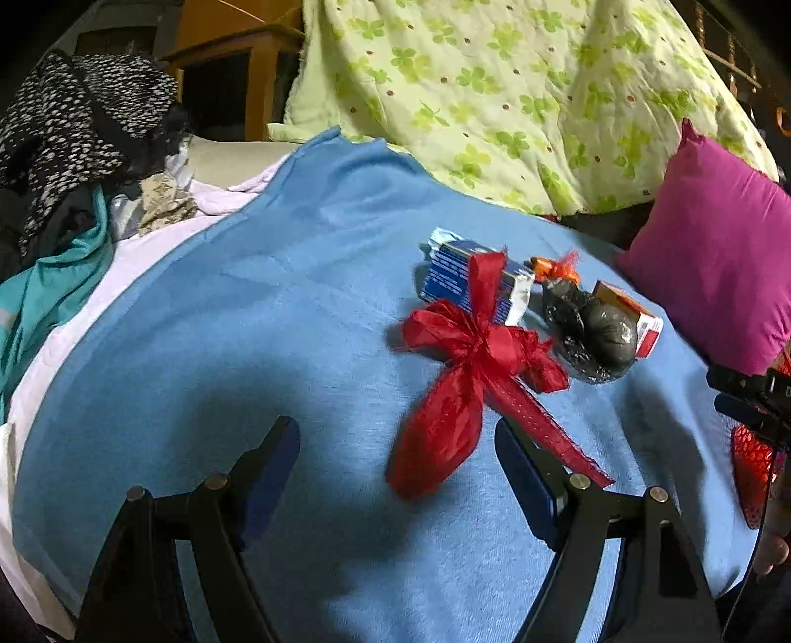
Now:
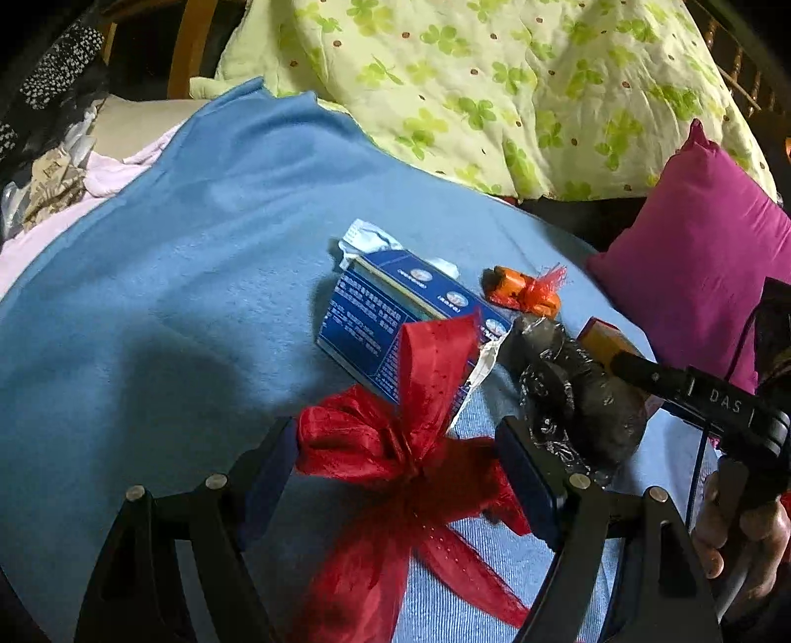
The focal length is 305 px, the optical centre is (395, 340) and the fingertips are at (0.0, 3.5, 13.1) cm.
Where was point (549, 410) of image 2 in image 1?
[569, 329]
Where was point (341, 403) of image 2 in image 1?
[435, 305]
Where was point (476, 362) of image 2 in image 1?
[514, 286]
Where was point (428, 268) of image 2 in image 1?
[485, 248]
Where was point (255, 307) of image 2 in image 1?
[377, 276]
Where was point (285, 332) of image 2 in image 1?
[398, 291]
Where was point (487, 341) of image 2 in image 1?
[519, 276]
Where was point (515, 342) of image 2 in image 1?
[544, 295]
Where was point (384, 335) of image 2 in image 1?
[463, 281]
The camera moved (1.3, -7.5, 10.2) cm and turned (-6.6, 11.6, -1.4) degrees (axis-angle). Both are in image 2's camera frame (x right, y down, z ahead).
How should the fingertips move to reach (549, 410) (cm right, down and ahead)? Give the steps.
Same point in image 1: (569, 329)
Lens distortion: too large to triangulate
Estimated depth ≈ 15.8 cm
Right of the camera ≈ 8.9 cm
Down from the camera ≈ 4.1 cm
From the fingertips = (right, down, depth) - fingertips = (8.9, 4.1, 15.8) - (0.0, 3.5, 13.1) = (8.9, 0.6, 2.7) cm
Between the fingers? no
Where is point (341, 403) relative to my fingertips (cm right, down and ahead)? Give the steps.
Same point in image 1: (435, 305)
Lens distortion: small
Corrected for the turn = (435, 305) rotated by (6.6, -11.6, 1.4) degrees = (374, 269)
Disparity in y = 269 - 403 = -134 px
Pixels from centre = 269 - 340 = -71 px
Depth = (focal length * move down - pixels from centre * move ahead) / disparity = (305 * (-7.5) - (-71) * 10.2) / (-134) = (-2287.5 - (-724.2)) / (-134) = -1563.3 / (-134) = 11.7 cm
Right of the camera = (x - centre x) * depth / focal length = (341 - 395) * 11.7 / 305 = -2.1 cm
Down from the camera = (y - centre y) * depth / focal length = (403 - 340) * 11.7 / 305 = 2.4 cm
From the fingertips = (right, down, depth) - fingertips = (-2.1, 2.4, 11.7) - (0.0, 3.5, 13.1) = (-2.1, -1.1, -1.4) cm
Between the fingers? maybe
